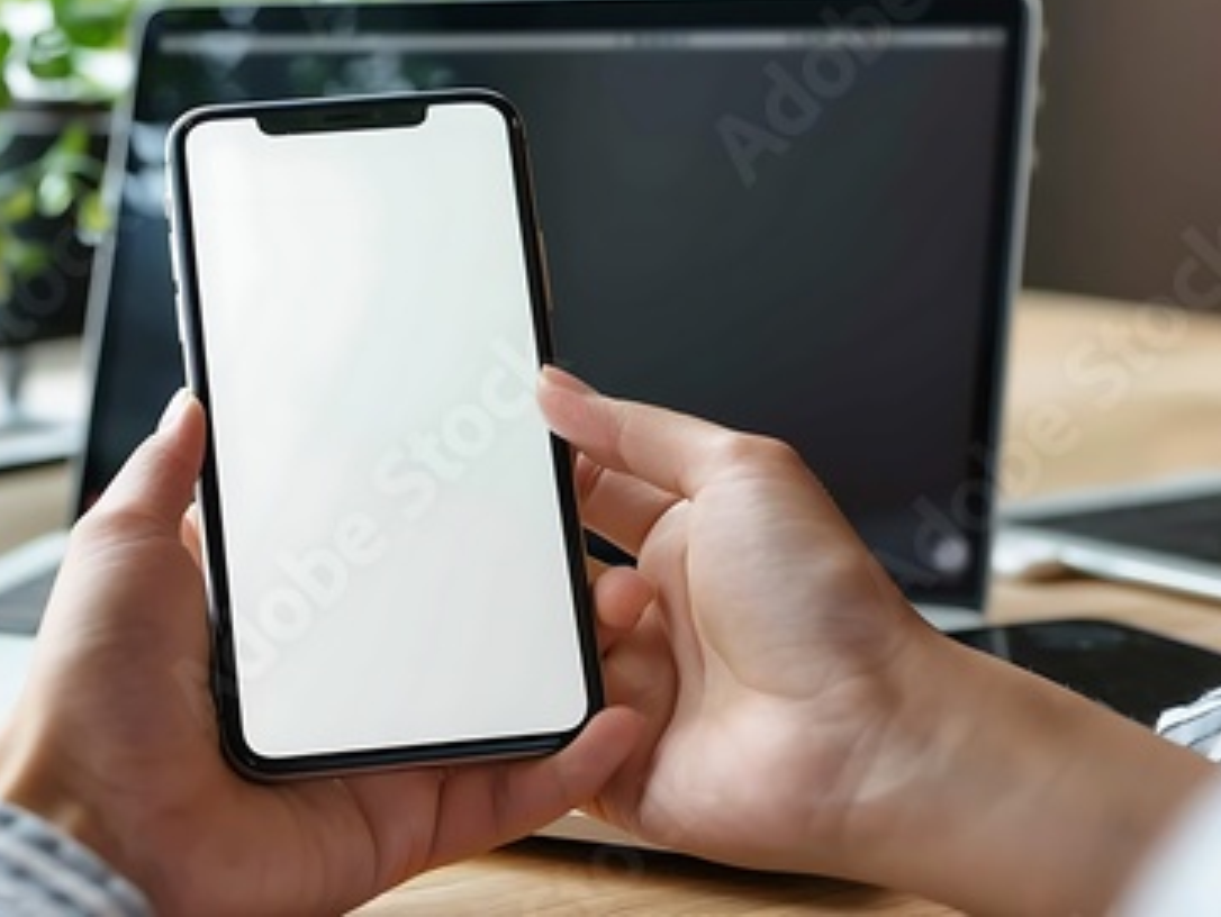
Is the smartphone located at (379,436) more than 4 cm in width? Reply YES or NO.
YES.
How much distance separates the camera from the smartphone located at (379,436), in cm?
72.1 cm.
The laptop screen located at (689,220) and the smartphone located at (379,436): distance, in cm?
21.2 cm.
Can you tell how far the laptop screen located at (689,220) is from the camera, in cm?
90.4 cm.
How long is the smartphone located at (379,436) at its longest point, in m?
0.153 m.
